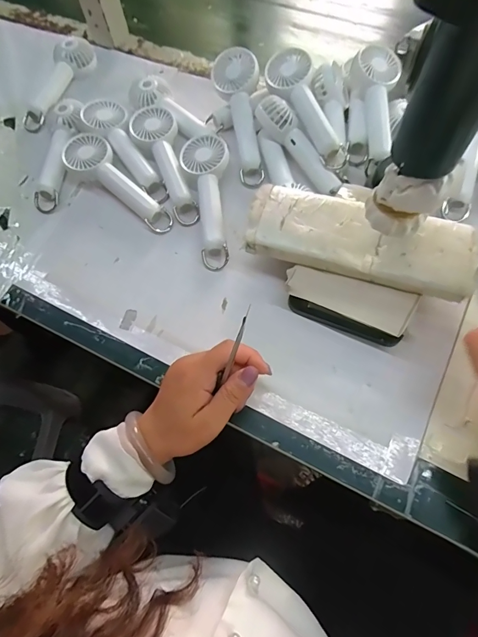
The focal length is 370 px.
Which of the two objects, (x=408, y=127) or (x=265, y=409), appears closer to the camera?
(x=408, y=127)

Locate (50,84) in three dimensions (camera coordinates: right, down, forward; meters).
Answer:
(-0.266, -0.330, 0.526)

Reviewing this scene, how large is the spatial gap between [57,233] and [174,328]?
0.631 feet

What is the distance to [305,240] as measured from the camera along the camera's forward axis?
361 millimetres

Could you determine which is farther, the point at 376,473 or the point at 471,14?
the point at 376,473

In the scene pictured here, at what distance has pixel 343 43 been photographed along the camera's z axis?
0.56m

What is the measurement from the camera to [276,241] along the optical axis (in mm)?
363

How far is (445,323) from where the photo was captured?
0.36 metres

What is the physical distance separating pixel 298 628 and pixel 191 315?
0.29 metres

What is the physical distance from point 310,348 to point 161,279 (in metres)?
0.18

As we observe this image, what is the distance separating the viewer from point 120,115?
18.70 inches

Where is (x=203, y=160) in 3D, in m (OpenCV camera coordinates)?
(-0.042, -0.186, 0.440)

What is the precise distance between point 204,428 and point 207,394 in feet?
0.09

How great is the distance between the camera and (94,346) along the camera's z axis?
39.0cm

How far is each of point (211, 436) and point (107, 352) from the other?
0.503ft

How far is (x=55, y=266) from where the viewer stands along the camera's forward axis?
0.43 m

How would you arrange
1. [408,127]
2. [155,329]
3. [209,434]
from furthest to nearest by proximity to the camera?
[155,329] → [209,434] → [408,127]

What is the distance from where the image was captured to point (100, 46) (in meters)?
0.58

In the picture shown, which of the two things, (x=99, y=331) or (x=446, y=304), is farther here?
(x=99, y=331)

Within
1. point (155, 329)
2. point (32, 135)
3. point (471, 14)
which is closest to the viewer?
point (471, 14)

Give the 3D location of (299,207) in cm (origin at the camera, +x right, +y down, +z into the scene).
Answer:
(6.1, -11.1, 37.4)

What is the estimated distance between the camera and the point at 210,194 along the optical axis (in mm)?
425

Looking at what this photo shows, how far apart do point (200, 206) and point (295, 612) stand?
0.40 metres
